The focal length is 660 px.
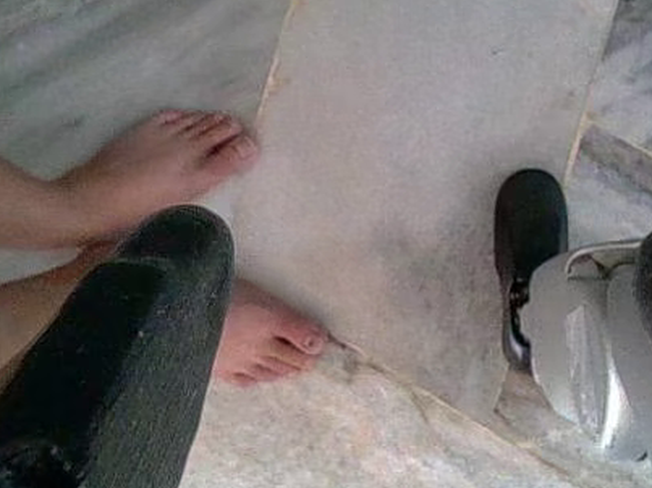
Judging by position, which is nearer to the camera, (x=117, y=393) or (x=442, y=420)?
(x=117, y=393)

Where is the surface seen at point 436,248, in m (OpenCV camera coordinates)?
(0.108, 0.004, 0.644)

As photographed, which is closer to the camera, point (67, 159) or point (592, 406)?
point (592, 406)

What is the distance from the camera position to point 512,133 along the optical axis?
0.623 m

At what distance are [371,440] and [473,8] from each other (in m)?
0.437

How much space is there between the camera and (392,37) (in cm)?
63.7

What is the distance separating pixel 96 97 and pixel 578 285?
0.565m

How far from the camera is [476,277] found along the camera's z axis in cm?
63.9

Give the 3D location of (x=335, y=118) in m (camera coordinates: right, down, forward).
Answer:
(0.010, -0.125, 0.655)

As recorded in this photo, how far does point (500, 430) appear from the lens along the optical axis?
0.642 meters

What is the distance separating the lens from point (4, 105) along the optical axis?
0.728 m

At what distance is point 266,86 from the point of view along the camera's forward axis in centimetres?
66.7

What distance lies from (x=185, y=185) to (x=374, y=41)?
233 mm

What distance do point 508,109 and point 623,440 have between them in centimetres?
40.3

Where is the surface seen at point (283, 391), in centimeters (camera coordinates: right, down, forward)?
(-4.0, 14.7, 68.0)

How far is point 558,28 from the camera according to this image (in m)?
0.606

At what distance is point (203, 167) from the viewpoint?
0.654m

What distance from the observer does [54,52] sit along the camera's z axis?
712 millimetres

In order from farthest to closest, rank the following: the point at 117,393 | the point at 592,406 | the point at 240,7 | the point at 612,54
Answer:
the point at 240,7 → the point at 612,54 → the point at 592,406 → the point at 117,393

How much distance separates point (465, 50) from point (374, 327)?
287 mm

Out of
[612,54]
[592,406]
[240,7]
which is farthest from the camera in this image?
[240,7]

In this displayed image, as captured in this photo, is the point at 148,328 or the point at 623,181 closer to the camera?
the point at 148,328

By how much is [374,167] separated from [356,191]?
0.030m
